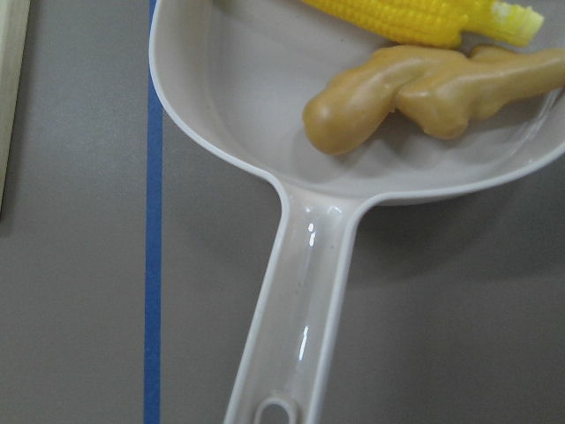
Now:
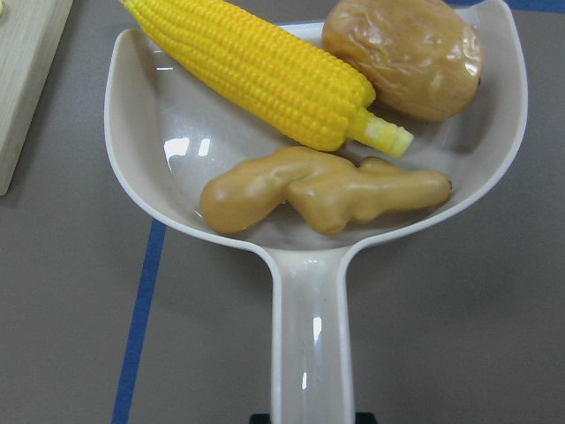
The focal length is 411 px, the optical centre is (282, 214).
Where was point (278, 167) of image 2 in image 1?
moved
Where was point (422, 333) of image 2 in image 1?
[467, 282]
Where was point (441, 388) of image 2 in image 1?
[502, 337]
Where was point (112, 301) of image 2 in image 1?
[132, 319]
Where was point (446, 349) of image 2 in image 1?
[497, 293]
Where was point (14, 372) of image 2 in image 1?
[51, 412]
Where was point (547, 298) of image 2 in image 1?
out of view
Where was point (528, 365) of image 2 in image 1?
out of view
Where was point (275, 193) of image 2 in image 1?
moved
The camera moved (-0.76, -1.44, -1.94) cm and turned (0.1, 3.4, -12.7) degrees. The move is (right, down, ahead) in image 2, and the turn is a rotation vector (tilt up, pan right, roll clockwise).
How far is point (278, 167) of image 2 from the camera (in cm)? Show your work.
Match in image 1: it moved, so can't triangulate
Estimated depth ≈ 21.0 cm
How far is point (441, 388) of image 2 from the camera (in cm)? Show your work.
Match in image 1: (502, 337)
Lens distortion: small
Without the rotation = (502, 337) rotated by (-0.1, -3.4, 12.7) degrees = (441, 376)
Disparity in y = 376 − 388 = -12 px
Pixels from centre = 376 − 214 = 162 px
Depth = (focal length × move down − pixels from centre × move ahead) / disparity = (411 × (-1.44) − 162 × (-1.94)) / (-12) = (-591.84 − (-314.28)) / (-12) = -277.56 / (-12) = 23.1 cm
